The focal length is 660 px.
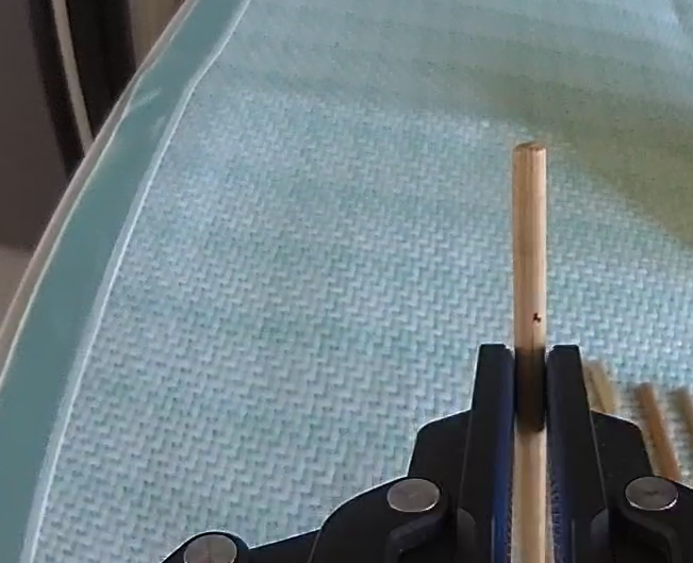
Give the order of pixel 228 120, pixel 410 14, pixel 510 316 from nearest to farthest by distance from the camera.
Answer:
pixel 510 316
pixel 228 120
pixel 410 14

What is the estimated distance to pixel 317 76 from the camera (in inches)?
15.67

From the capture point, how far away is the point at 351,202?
0.337 meters

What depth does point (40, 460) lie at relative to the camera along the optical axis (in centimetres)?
24.5

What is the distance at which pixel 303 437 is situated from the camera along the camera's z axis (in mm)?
260

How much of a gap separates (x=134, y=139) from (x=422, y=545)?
32.7cm

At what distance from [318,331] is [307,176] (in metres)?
0.096

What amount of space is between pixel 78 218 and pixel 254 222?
95mm

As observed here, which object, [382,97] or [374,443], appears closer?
[374,443]

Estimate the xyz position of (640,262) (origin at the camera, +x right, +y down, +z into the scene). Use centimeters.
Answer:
(15.3, -0.8, 32.1)

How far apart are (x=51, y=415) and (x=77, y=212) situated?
114 millimetres

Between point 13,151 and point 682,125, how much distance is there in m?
0.994

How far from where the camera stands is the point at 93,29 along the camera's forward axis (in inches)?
30.44

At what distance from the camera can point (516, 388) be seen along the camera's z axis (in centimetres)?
11.0

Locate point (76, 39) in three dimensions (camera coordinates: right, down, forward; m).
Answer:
(-0.381, -0.301, 0.793)

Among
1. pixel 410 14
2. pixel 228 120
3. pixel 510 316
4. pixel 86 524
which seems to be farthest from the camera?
pixel 410 14

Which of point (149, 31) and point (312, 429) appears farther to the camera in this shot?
point (149, 31)

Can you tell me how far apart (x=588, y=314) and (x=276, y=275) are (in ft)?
0.490

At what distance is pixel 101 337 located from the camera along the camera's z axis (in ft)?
0.925

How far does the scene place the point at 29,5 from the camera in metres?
0.762

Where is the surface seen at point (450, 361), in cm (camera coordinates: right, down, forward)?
(4.5, 3.5, 28.3)

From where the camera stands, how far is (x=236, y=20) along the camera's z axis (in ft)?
1.425

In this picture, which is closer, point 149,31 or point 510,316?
point 510,316
